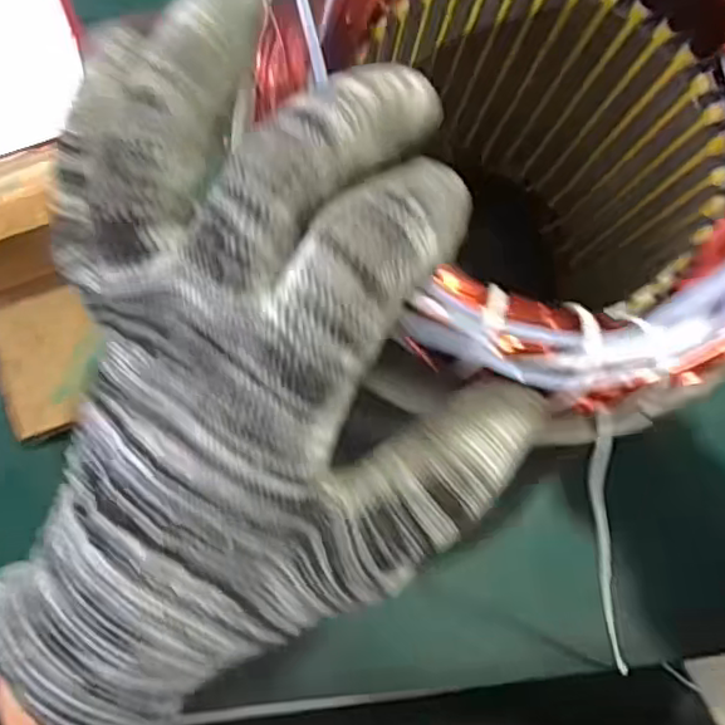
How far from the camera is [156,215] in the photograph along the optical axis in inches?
5.84

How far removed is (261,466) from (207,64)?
0.268ft

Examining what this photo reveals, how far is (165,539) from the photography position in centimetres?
15.5

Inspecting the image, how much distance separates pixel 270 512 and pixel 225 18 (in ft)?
0.331

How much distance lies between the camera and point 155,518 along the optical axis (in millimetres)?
155

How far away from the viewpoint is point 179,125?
145mm

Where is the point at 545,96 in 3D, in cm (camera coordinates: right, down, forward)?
(6.3, -9.3, 26.2)

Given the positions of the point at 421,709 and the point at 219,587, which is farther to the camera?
the point at 421,709

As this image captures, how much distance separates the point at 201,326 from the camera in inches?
5.75

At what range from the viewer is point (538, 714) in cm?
43.8

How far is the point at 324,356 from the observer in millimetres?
142

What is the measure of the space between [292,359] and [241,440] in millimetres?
20

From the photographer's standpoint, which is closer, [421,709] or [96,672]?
[96,672]

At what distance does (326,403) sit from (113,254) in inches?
2.15

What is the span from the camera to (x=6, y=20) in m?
0.298

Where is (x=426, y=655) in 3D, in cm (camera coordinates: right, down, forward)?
(2.5, 12.4, 31.6)

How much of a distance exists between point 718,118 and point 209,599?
18.3cm

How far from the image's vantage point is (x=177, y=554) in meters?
0.156

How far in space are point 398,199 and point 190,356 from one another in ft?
0.171

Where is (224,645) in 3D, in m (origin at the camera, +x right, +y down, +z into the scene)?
(-0.032, 0.064, 0.167)
